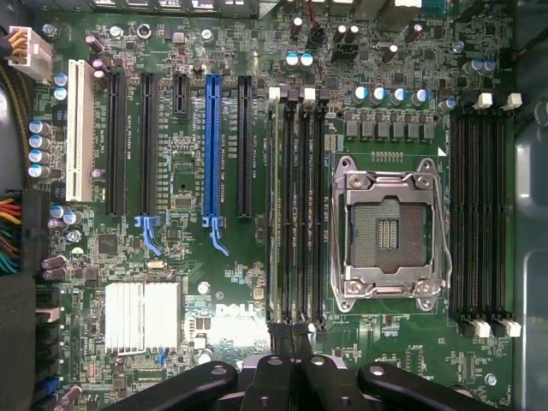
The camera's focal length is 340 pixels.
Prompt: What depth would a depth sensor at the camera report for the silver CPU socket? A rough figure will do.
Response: 9 inches.

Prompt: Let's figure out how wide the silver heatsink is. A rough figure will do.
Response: 2 inches.

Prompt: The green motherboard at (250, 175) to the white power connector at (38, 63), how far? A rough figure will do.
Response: 6 inches.

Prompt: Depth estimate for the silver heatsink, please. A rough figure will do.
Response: 8 inches.

